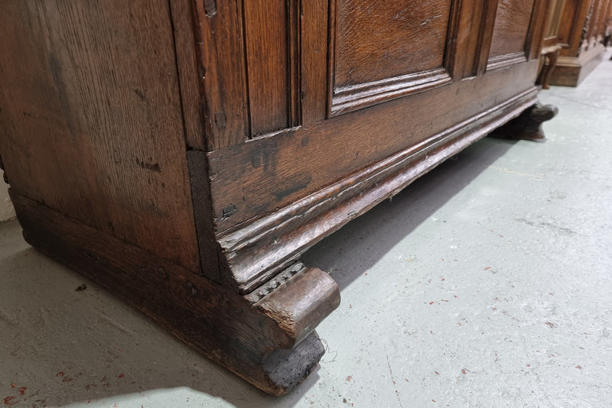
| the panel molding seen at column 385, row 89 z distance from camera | 119 centimeters |
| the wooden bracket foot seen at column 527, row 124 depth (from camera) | 253 centimeters |
